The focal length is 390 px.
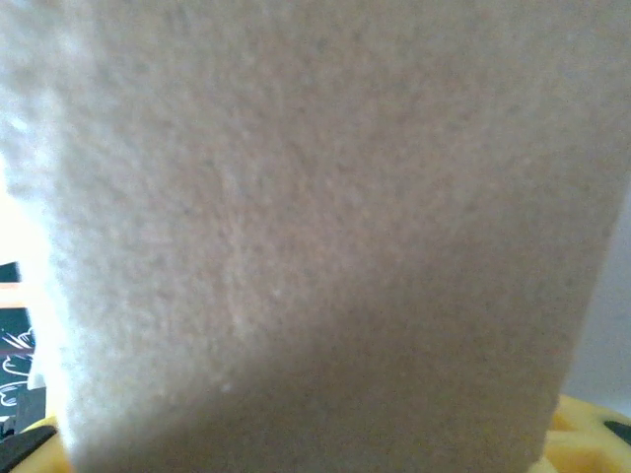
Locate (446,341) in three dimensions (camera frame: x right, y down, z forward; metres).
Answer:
(0.018, 0.014, 0.054)

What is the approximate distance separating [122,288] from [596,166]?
0.06 m

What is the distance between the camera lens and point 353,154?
0.150ft

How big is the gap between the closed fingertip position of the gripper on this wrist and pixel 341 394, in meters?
0.04

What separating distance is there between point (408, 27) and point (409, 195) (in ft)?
0.06

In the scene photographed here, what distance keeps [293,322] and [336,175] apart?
0.066ft

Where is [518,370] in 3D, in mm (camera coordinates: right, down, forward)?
(29, 19, 56)

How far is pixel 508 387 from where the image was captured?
5.6cm

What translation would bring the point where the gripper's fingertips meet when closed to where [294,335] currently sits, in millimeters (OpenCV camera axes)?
(-5, -22, -41)

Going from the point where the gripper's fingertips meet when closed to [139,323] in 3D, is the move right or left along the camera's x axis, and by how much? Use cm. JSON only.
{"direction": "left", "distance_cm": 2.5}

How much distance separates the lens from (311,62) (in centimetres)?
4.2

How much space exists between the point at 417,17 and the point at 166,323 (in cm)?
4.7

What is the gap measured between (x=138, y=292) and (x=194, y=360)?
1.2 cm

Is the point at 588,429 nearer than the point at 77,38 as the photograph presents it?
No

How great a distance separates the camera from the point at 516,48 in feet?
0.14

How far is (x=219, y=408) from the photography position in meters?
0.06

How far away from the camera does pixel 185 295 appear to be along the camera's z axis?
0.05 m

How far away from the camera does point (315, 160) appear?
0.150ft

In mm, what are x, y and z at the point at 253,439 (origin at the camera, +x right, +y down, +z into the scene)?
(-9, 29, 57)

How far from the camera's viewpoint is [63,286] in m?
0.05

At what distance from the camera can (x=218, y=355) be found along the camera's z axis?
52 millimetres
